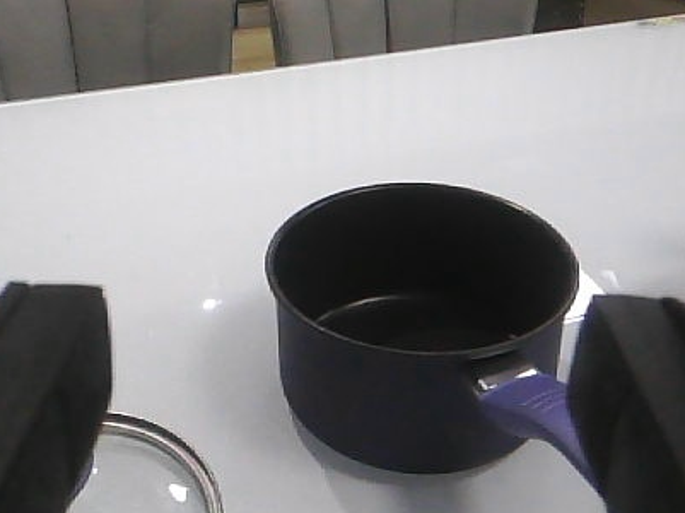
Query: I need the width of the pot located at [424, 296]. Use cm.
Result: About 14.1 centimetres, judging by the image.
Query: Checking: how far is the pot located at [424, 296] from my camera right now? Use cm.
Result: The depth is 55.3 centimetres.
